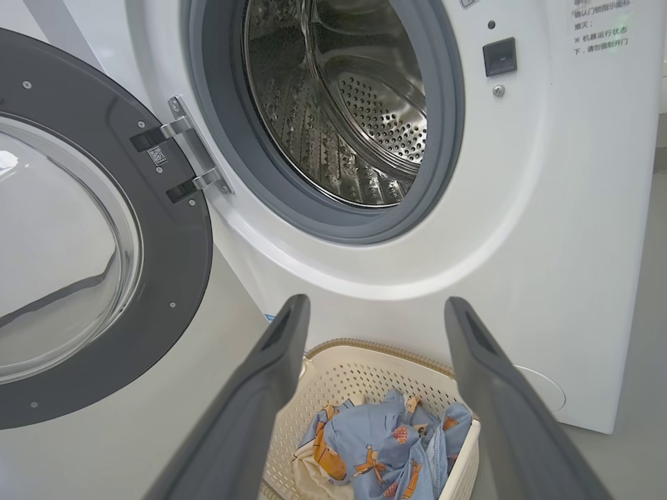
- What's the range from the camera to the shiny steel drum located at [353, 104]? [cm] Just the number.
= 60.8
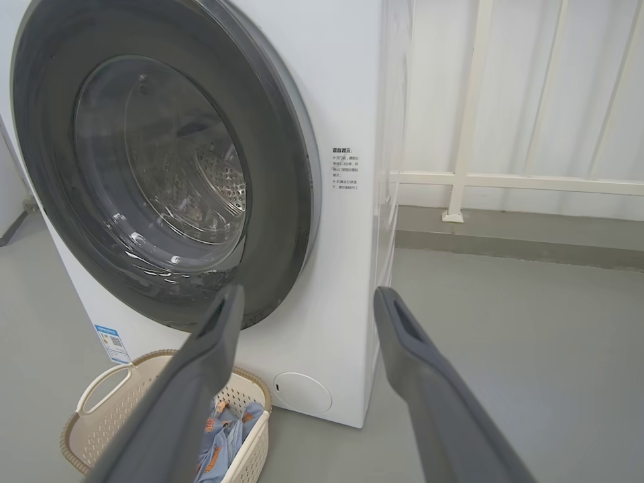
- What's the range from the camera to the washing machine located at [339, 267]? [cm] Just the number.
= 41.0
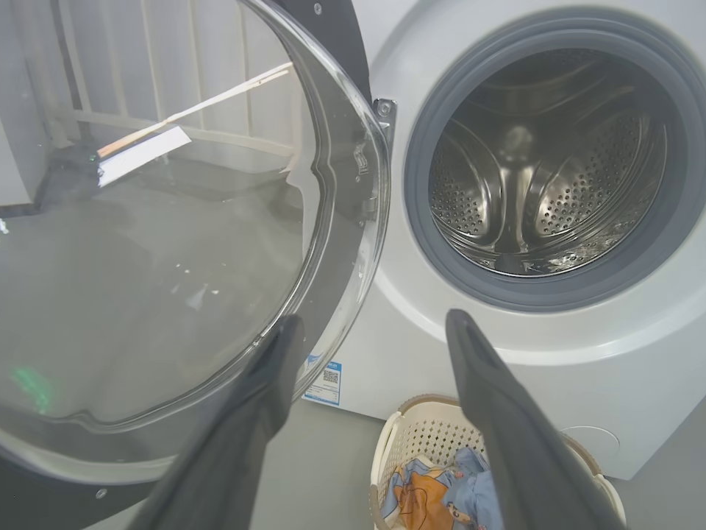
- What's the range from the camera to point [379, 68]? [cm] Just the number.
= 35.2
